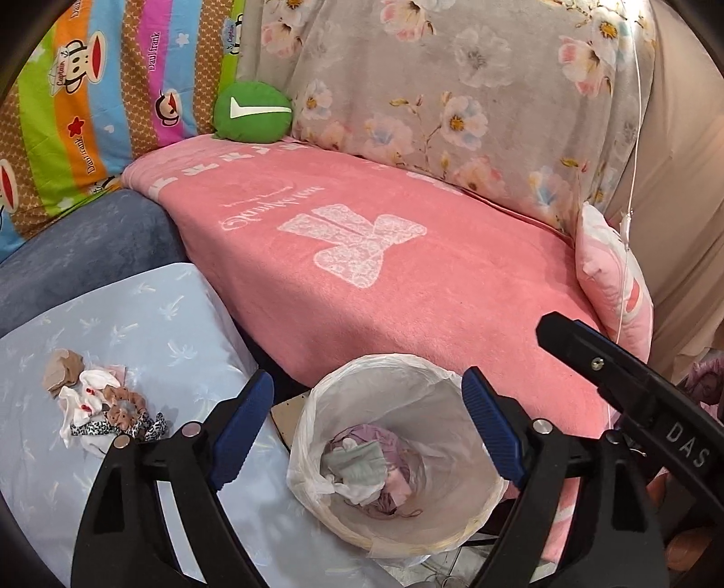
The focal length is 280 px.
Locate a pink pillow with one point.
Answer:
[611, 276]

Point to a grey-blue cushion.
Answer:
[86, 249]

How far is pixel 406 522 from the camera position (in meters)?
0.308

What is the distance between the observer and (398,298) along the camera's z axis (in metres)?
0.403

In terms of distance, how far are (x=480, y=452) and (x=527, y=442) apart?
0.283m

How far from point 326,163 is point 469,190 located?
48.2 centimetres

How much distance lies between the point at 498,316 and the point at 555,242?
0.499 meters

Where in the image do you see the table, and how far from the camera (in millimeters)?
(149, 317), 323 millimeters

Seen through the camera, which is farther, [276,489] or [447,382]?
[447,382]

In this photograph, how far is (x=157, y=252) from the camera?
0.589 metres

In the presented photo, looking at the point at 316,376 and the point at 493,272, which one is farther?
the point at 493,272

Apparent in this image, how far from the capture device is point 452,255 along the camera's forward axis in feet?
1.722

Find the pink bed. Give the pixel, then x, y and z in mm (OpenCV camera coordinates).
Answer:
[407, 281], at (62, -23, 439)

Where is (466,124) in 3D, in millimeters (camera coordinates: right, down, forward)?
(299, -524, 698)

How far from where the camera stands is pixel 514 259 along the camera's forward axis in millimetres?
561

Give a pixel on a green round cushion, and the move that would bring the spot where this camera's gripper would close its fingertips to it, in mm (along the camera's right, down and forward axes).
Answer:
(251,113), offset (-474, -772, 748)

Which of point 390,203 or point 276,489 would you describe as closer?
point 276,489

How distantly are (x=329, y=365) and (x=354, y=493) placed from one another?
0.208 metres

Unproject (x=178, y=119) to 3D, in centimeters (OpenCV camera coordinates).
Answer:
(-71.9, -66.5, 70.5)

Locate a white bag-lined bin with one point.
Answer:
(457,394)

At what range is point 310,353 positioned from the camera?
450 mm

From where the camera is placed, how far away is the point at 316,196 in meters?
0.616

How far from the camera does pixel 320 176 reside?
28.37 inches
